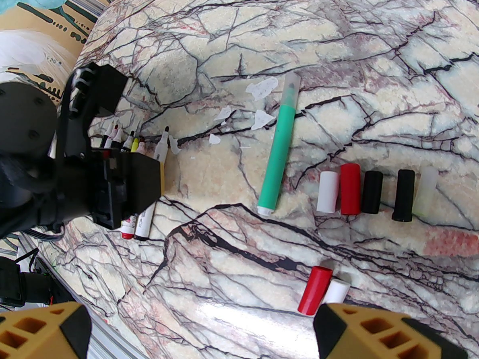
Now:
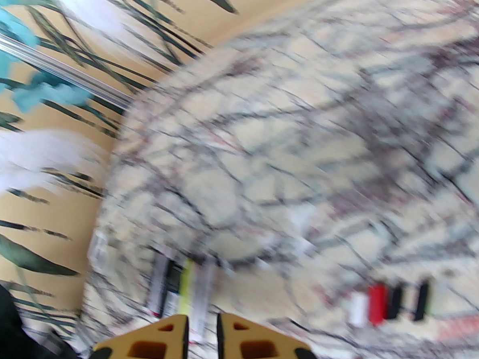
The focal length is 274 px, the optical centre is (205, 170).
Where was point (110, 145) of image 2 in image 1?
[78, 50]
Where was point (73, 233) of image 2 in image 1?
hidden
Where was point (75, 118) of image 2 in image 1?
[47, 21]
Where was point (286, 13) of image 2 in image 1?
out of view
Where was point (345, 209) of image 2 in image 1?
[313, 84]
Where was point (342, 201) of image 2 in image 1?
[310, 76]
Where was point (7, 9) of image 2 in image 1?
out of view
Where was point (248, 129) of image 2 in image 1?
[216, 16]
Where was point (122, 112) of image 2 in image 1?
[95, 21]
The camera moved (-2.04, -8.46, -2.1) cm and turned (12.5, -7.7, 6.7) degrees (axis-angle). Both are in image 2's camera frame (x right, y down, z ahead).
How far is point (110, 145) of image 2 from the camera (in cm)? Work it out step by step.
Match in image 1: (78, 50)
Lens distortion: too large to triangulate
Depth by eye: about 84.5 cm
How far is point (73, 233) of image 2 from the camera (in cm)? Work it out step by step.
Match in image 1: hidden, so can't triangulate
Depth by eye: about 71.8 cm
